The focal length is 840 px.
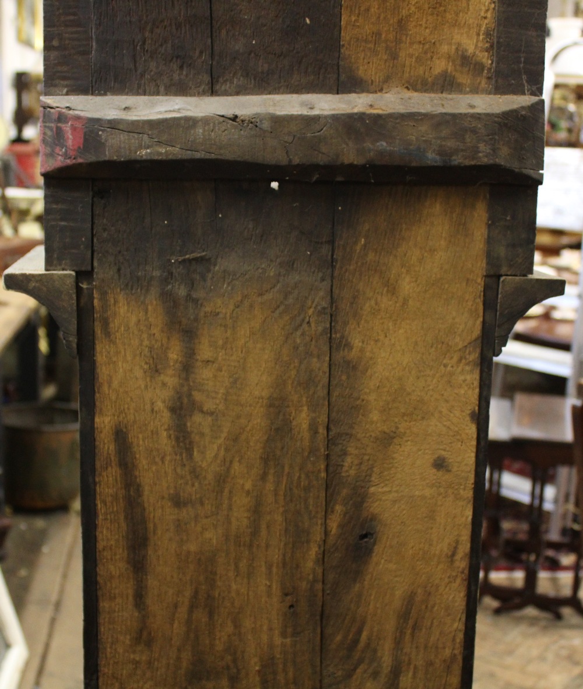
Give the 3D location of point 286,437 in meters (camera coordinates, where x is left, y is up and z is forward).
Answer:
(0.01, -0.13, 1.13)

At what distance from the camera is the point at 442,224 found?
1.11 meters

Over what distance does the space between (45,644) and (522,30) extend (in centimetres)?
287

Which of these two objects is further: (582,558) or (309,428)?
(582,558)

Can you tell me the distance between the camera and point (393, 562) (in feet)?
3.82

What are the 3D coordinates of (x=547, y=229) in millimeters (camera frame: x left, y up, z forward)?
(-1486, 665, 4852)

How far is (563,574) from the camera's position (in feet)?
13.0

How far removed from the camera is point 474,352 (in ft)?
3.72

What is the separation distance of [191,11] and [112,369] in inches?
18.5

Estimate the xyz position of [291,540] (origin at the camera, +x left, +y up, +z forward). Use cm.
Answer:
(0, -27, 115)

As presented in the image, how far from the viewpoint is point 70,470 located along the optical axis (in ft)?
13.9

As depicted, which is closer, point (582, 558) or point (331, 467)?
point (331, 467)

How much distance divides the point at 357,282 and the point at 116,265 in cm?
32

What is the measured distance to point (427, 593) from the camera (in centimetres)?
117

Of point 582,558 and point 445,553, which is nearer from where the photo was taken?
point 445,553

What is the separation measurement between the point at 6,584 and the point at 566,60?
3.61 m

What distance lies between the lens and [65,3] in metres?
1.05

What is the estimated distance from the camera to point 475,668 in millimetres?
3035

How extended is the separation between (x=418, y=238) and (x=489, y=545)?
3.01 metres

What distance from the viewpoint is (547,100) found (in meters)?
4.34

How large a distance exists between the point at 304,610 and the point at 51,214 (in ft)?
2.08
